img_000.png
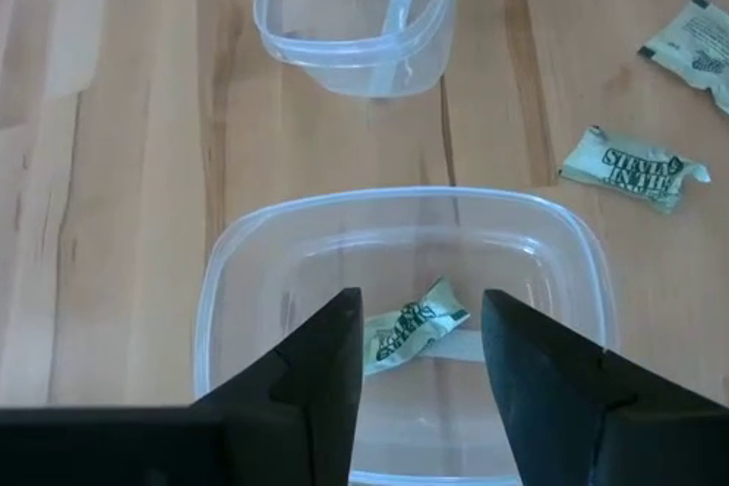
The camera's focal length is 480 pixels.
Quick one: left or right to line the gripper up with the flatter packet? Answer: Right.
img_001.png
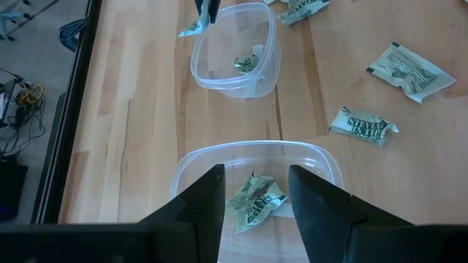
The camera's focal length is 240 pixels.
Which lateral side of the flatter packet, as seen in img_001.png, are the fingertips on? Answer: Left.
